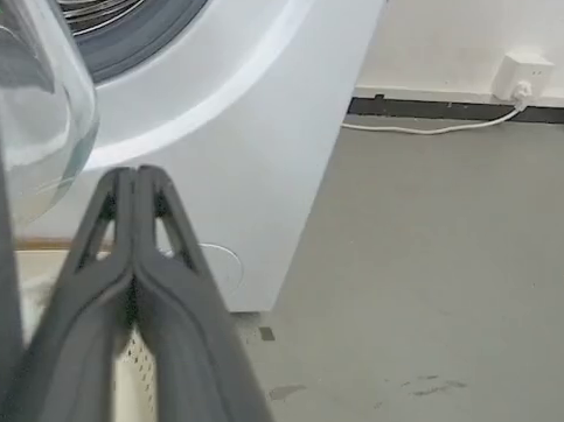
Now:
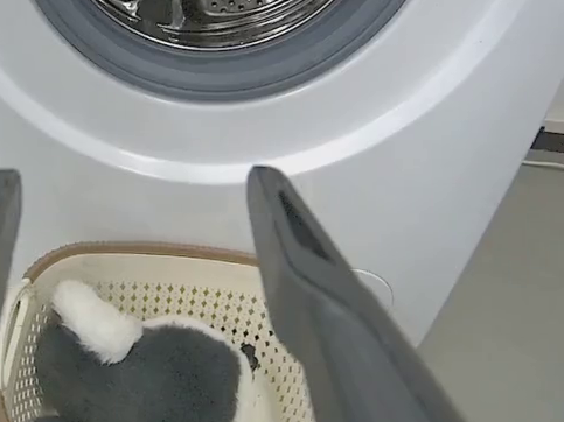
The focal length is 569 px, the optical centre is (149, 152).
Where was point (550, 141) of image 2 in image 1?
[390, 107]
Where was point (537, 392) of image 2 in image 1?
[381, 338]
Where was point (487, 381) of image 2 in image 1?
[337, 334]
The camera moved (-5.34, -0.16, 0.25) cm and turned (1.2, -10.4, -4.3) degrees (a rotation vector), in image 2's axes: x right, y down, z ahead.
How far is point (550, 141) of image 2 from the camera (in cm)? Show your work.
Same point in image 1: (390, 107)
Lens distortion: too large to triangulate
Depth by eye ≈ 107.1 cm
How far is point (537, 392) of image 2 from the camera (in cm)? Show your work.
Same point in image 1: (381, 338)
Lens distortion: too large to triangulate
Depth by eye ≈ 65.1 cm
